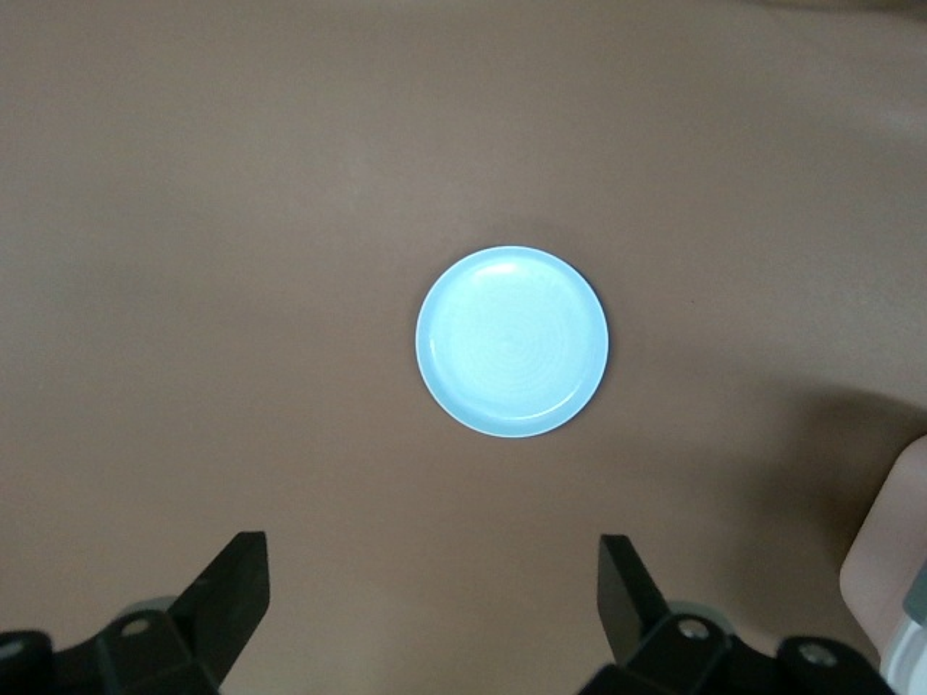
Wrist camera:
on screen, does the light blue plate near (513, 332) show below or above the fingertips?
above
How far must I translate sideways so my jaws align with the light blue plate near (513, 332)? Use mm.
right: 54
